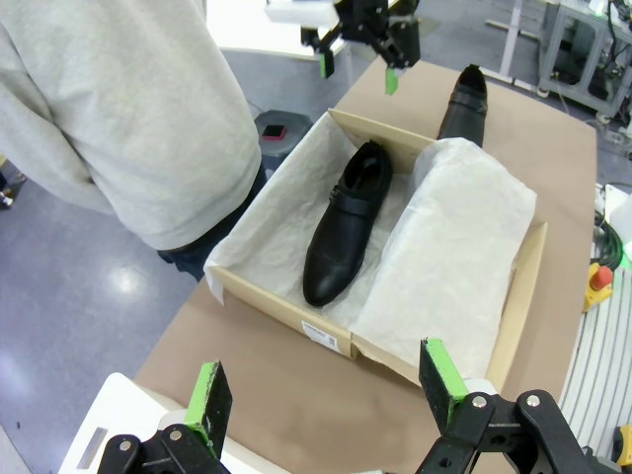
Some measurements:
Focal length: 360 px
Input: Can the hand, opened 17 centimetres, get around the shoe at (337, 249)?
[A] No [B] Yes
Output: [B]
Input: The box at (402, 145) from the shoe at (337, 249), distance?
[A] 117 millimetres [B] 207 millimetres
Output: [B]
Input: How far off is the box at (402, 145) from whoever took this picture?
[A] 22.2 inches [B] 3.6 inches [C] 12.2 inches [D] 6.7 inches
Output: [A]
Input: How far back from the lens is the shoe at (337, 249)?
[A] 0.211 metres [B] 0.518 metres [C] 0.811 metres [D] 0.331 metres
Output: [B]
